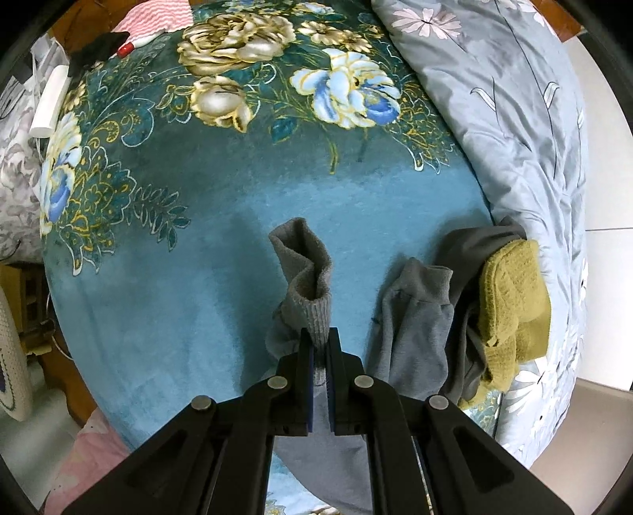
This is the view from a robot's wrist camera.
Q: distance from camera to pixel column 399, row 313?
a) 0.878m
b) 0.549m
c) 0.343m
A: c)
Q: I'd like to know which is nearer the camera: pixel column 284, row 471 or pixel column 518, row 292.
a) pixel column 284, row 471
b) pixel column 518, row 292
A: b)
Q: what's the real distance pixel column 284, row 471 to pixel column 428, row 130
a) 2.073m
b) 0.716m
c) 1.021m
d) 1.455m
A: b)
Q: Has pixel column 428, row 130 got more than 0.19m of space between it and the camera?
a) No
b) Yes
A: b)
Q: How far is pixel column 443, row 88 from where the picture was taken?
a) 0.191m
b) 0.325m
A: b)
